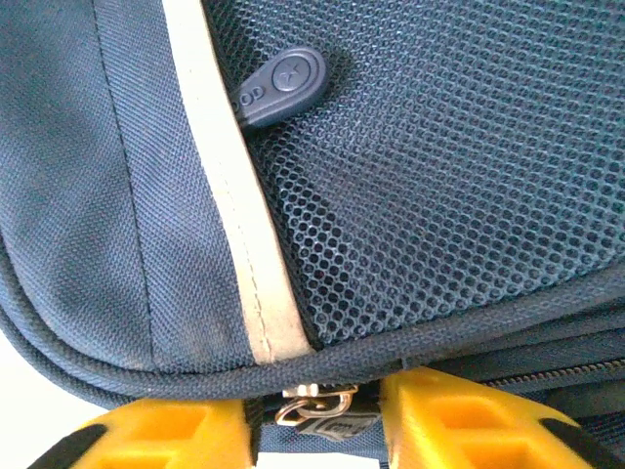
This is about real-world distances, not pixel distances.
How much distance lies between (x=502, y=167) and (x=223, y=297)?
56 mm

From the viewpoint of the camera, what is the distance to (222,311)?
6.7 centimetres

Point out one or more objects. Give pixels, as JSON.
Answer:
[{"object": "mesh pocket", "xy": [439, 177]}]

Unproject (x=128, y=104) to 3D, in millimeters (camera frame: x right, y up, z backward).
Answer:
(-42, 29, -84)

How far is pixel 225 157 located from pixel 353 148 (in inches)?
0.97

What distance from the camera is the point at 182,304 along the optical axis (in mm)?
68

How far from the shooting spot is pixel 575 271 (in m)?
0.064

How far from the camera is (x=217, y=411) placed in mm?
68

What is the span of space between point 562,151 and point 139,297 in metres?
0.082

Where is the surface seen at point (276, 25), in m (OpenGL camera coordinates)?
(-0.009, 0.046, -0.084)

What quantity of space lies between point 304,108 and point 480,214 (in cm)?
3.9

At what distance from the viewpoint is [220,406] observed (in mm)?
69

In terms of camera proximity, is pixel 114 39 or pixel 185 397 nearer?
pixel 185 397

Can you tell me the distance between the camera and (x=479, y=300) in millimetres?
64

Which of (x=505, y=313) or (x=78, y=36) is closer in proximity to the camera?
(x=505, y=313)

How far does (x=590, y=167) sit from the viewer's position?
6.6 centimetres

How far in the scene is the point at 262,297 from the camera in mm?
66

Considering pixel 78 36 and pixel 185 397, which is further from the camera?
pixel 78 36
